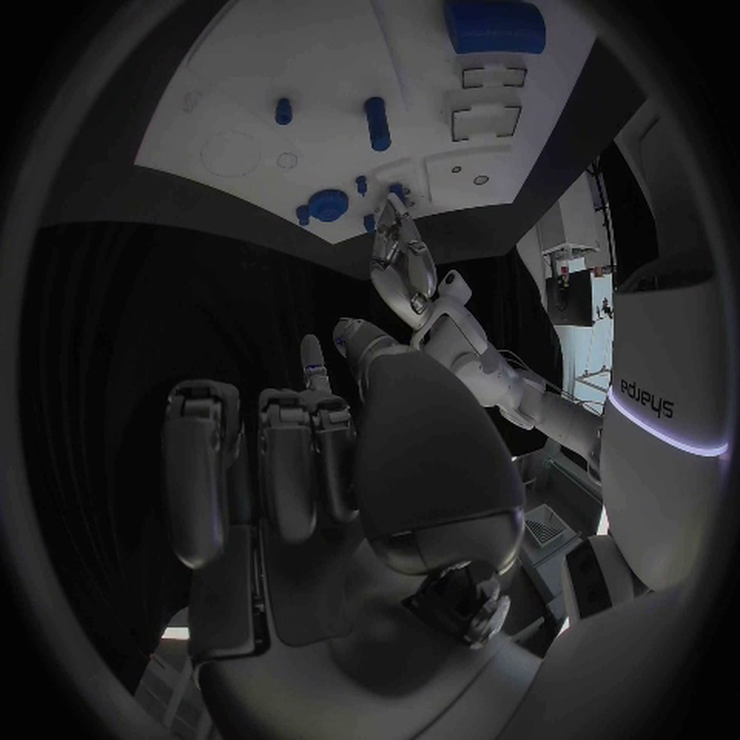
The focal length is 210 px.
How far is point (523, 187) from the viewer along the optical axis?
9.25 inches

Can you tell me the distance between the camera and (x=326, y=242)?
1.434 ft

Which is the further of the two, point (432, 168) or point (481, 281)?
point (481, 281)

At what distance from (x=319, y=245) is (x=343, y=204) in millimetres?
196

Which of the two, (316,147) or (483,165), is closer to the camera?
(316,147)

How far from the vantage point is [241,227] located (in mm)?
280

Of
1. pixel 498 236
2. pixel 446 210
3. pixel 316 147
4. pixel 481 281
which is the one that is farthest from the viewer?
pixel 481 281

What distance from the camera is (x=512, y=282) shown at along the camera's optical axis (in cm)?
122.3

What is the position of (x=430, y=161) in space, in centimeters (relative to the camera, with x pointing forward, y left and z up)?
(20.3, -8.2, 20.9)

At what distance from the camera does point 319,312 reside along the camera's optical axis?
3.016 ft

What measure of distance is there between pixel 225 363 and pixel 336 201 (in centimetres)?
64.4

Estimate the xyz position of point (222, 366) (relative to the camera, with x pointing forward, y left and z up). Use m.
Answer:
(0.647, 0.520, 0.007)

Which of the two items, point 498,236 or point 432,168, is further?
point 498,236

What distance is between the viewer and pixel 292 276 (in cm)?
81.6

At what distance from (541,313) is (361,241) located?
5.054 ft

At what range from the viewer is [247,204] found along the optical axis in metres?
0.23

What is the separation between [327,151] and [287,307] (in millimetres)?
716

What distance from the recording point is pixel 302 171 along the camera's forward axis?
7.99 inches

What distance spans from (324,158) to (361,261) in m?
0.44

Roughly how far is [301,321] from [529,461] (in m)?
3.16

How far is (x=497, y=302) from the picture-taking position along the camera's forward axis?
1206 mm

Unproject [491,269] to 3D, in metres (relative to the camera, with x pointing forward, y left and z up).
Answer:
(1.219, -0.870, 0.554)

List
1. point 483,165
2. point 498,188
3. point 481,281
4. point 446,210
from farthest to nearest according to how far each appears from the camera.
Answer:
point 481,281 > point 446,210 > point 498,188 > point 483,165
